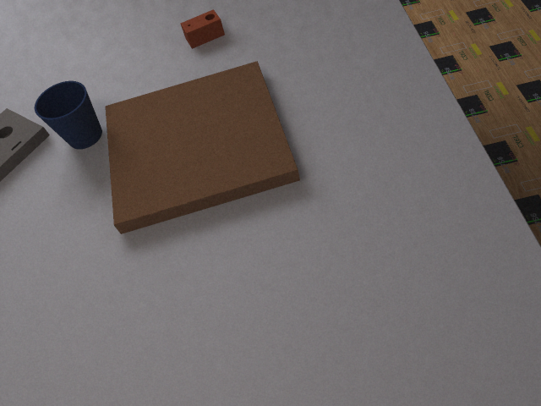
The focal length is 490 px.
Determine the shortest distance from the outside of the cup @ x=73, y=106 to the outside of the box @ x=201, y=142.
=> 13 millimetres
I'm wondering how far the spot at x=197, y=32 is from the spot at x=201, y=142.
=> 255 millimetres
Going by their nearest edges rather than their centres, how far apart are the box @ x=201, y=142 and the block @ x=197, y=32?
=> 111 millimetres
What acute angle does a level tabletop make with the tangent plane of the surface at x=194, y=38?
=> 90 degrees
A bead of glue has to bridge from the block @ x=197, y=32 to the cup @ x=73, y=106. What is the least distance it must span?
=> 207 millimetres
